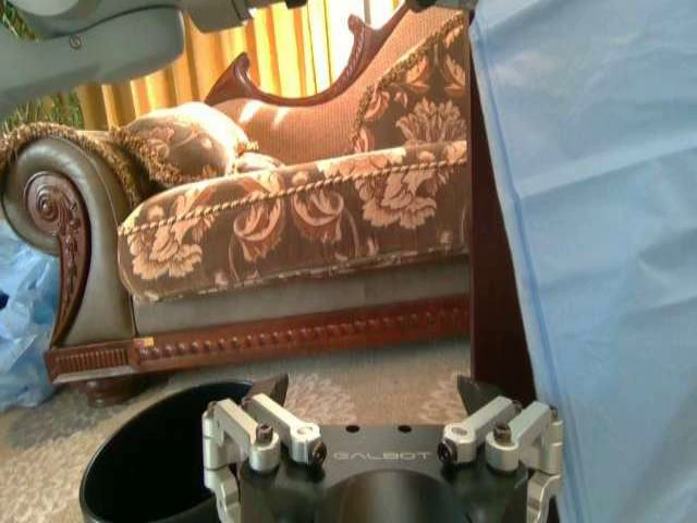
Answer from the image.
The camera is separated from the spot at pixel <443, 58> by 1492 millimetres.
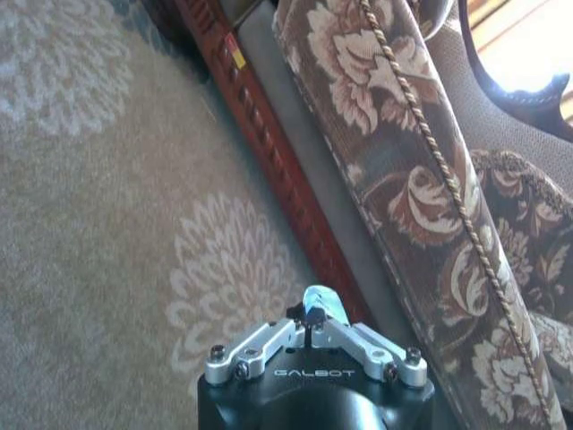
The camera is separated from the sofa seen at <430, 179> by 543 millimetres.
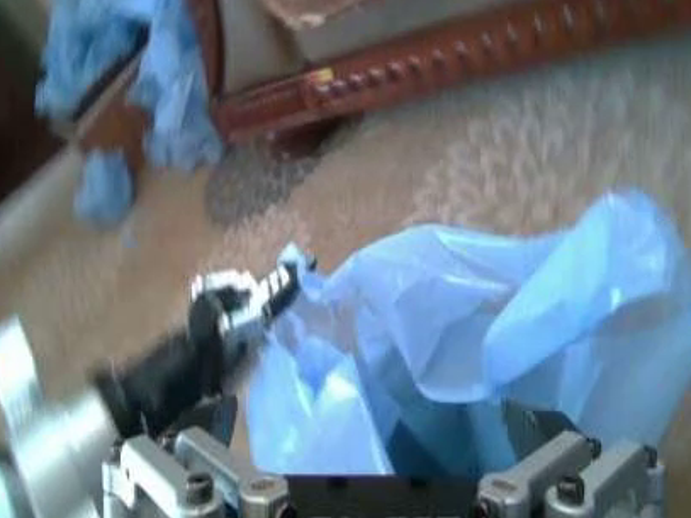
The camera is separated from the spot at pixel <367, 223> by 967 millimetres.
